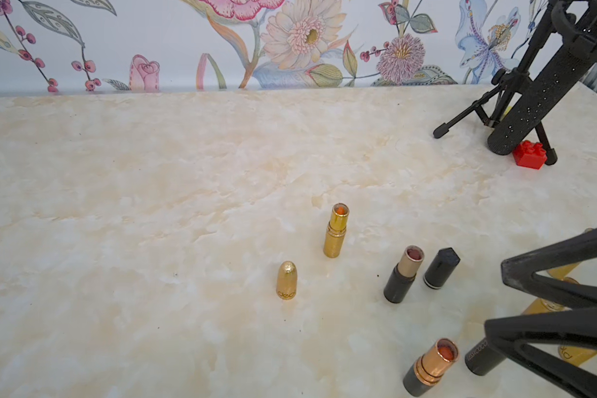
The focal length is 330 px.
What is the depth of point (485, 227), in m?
0.393
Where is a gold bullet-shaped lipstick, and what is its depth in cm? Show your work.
Location: (340, 210)
Endpoints: (330, 257), (341, 203)
Apparent span = √((341 - 330)² + (257 - 203)²) = 55 px
Actual span ≈ 5.7 cm
Depth = focal length · actual span / apparent span = 330 · 5.7 / 55 = 34.2 cm
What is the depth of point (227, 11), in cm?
49.9
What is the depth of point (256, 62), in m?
0.563
